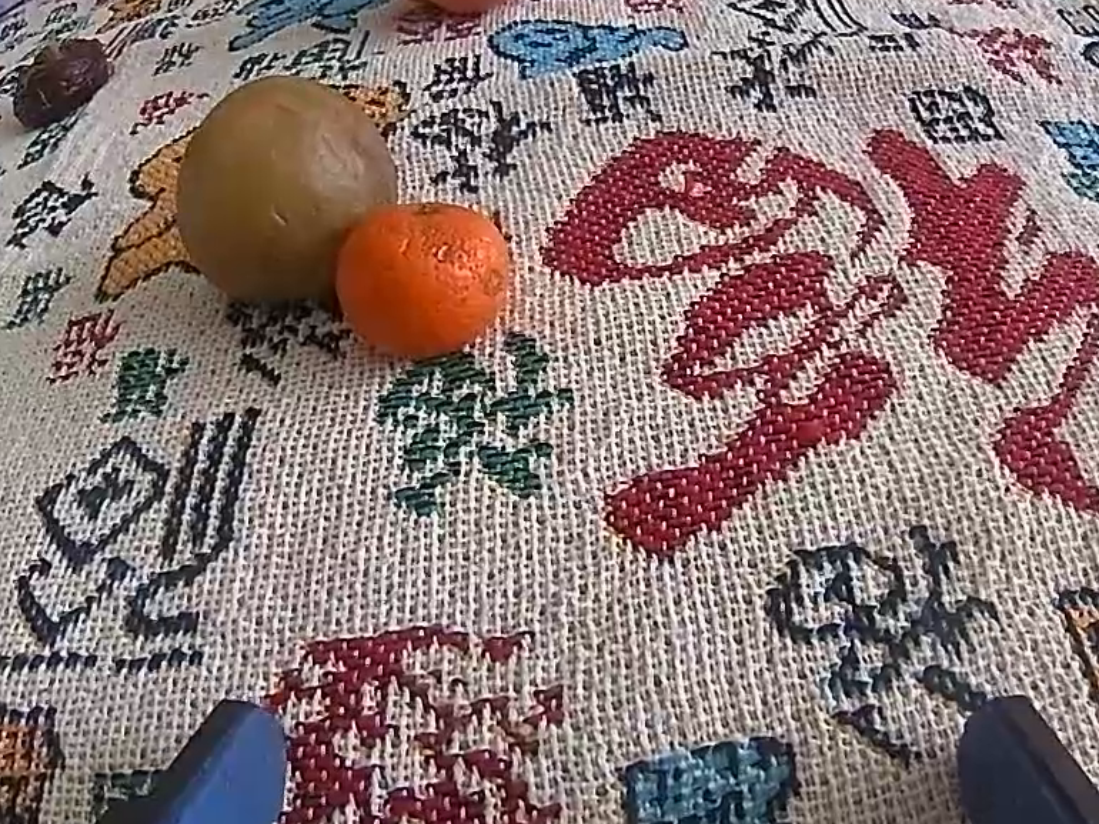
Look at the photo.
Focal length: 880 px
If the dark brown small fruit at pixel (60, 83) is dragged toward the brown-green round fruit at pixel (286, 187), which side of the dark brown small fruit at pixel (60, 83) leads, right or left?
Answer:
right
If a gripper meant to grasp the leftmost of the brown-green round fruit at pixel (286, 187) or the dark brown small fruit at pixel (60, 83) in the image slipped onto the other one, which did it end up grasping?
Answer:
the brown-green round fruit
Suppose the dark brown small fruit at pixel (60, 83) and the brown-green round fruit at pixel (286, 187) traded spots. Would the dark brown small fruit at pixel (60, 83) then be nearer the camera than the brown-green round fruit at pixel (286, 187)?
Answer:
yes
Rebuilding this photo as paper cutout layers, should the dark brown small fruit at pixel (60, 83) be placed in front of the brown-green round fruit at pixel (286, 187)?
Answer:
no
